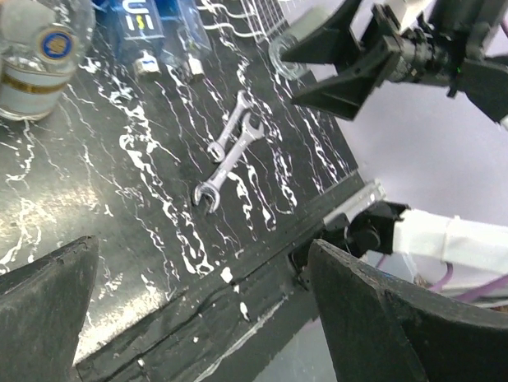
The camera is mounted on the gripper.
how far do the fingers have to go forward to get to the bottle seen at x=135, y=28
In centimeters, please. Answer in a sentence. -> Along the tool axis, the bottle seen at x=135, y=28 sits beyond the tool tip by 36.0 cm.
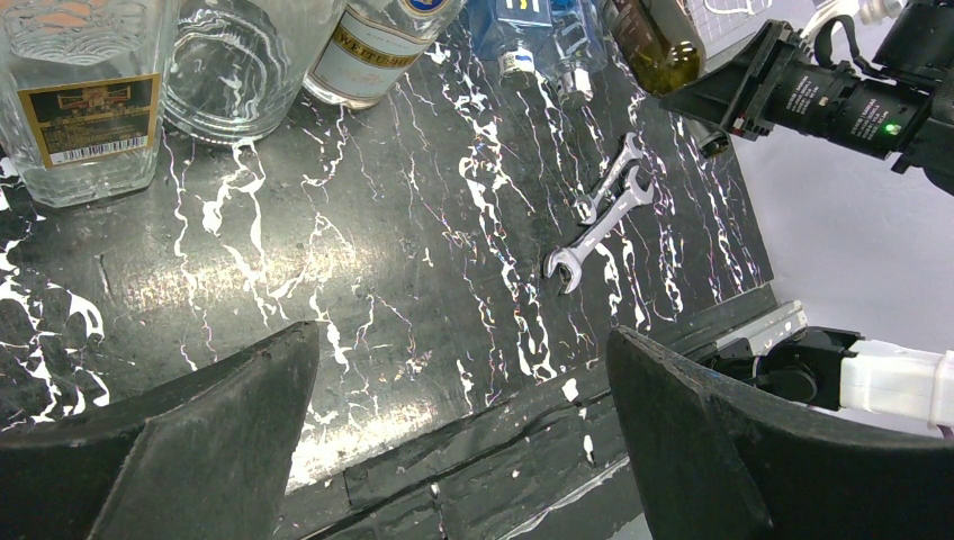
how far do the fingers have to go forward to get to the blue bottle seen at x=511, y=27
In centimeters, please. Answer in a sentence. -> Along the tool axis, the blue bottle seen at x=511, y=27 sits beyond the tool tip by 34.8 cm.
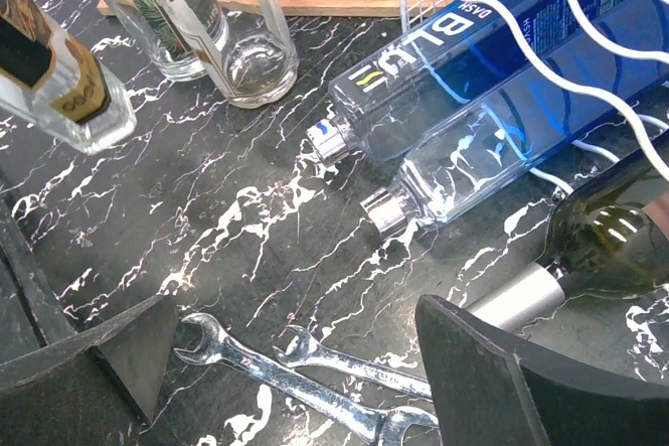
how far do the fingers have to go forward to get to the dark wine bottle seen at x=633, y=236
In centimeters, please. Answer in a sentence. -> Along the tool axis, the dark wine bottle seen at x=633, y=236 sits beyond the tool tip by 7.7 cm.
